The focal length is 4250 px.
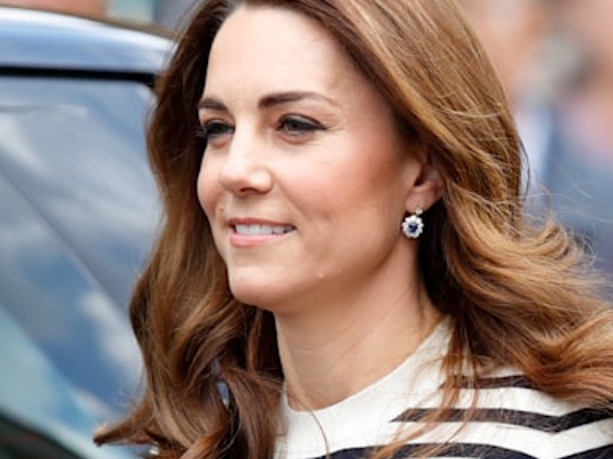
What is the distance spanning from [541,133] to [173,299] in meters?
6.97

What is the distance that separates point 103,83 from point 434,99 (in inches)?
48.6

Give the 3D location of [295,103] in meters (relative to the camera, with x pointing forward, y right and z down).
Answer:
(5.06, -0.01, -0.15)

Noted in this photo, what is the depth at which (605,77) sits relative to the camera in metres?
13.2

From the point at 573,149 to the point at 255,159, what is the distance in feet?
24.9

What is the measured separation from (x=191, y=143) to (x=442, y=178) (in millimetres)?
504

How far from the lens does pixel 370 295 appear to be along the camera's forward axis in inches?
207

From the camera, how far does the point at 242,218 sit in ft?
16.6

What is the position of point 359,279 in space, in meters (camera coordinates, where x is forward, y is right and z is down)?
(5.20, 0.06, 0.06)

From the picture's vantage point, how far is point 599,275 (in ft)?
18.8

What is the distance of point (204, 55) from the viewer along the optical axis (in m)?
5.61

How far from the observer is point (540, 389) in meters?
5.14

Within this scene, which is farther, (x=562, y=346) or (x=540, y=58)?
(x=540, y=58)

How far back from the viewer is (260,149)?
5059 millimetres

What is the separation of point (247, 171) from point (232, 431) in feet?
1.83

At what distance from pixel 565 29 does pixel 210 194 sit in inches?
342

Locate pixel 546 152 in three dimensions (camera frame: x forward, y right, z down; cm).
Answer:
(1215, 69, -22)

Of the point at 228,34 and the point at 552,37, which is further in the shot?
the point at 552,37

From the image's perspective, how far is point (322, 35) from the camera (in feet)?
16.8

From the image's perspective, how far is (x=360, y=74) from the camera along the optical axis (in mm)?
5124

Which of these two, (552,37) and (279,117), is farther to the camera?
(552,37)
